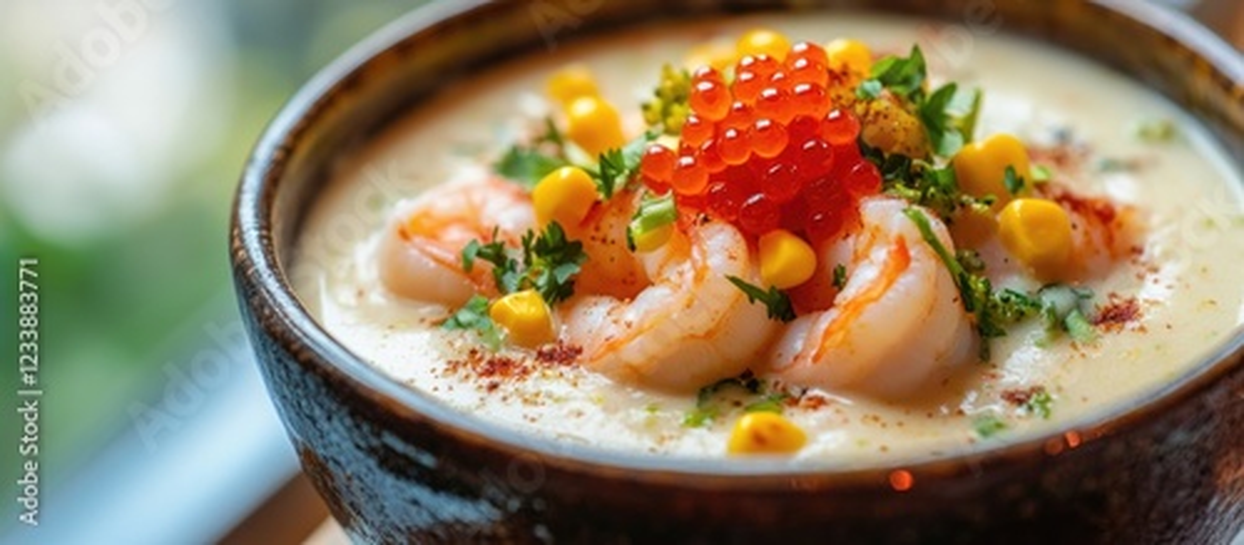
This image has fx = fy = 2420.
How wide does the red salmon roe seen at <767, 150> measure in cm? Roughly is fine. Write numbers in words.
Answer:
Three centimetres.
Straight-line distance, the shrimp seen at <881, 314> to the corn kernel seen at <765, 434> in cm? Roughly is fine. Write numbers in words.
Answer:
Two centimetres.
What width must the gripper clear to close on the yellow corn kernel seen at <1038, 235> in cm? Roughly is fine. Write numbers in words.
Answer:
One centimetre.
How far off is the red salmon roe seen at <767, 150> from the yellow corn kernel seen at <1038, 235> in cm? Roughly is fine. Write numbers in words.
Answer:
Four centimetres.
